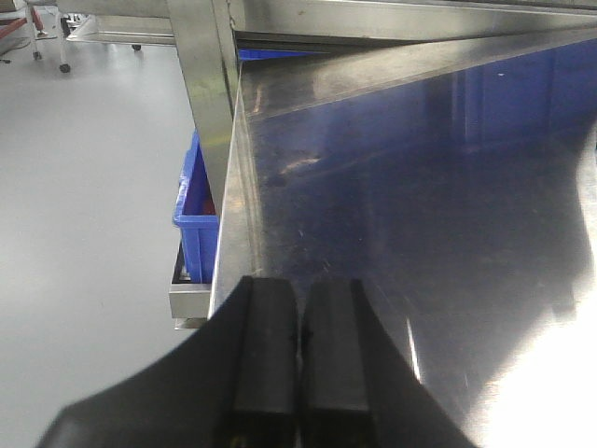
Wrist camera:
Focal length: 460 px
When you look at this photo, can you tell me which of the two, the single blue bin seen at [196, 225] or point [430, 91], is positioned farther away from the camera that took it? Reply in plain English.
Checking the single blue bin seen at [196, 225] against point [430, 91], the farther from the camera turns out to be the single blue bin seen at [196, 225].
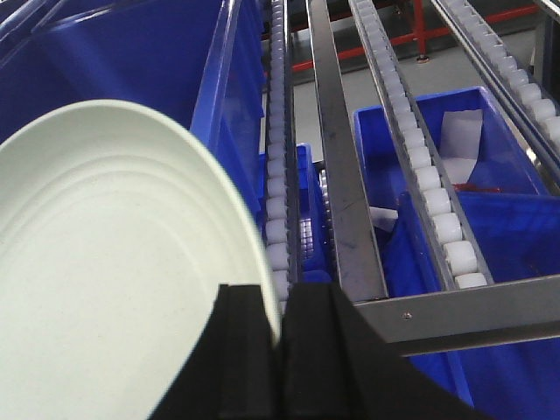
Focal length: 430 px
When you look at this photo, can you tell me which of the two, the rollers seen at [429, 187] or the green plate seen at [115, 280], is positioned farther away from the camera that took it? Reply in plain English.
Checking the rollers seen at [429, 187] against the green plate seen at [115, 280], the farther from the camera turns out to be the rollers.
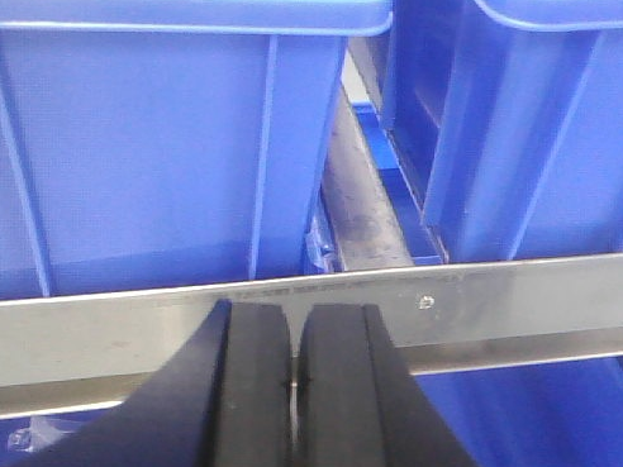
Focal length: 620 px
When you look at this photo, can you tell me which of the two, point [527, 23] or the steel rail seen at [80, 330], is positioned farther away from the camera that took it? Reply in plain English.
Checking point [527, 23] against the steel rail seen at [80, 330], the farther from the camera turns out to be the steel rail seen at [80, 330].
